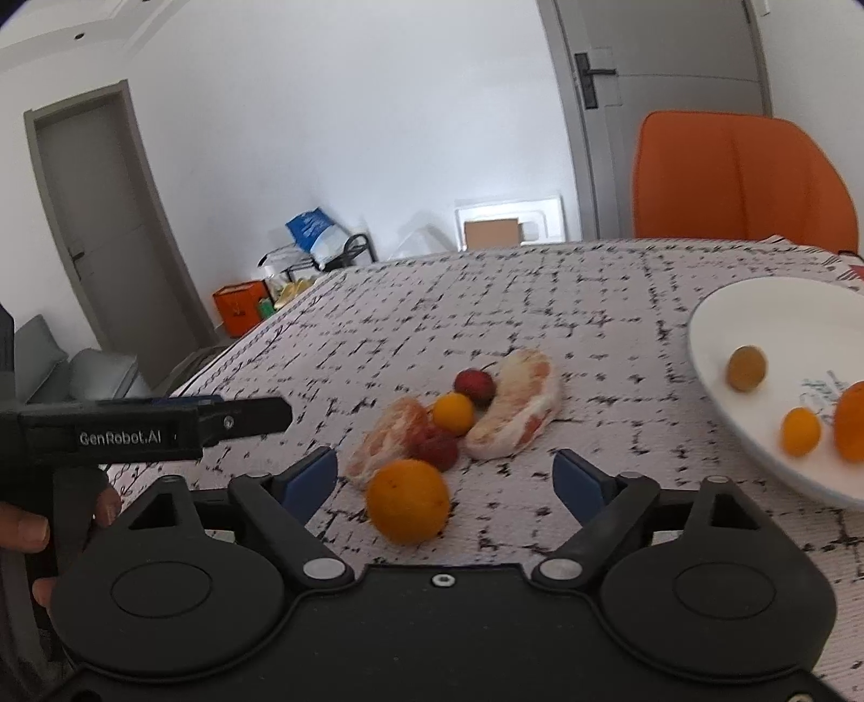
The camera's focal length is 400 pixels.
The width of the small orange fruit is 2.6 cm.
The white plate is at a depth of 21.5 cm.
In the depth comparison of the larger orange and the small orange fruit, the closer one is the larger orange.
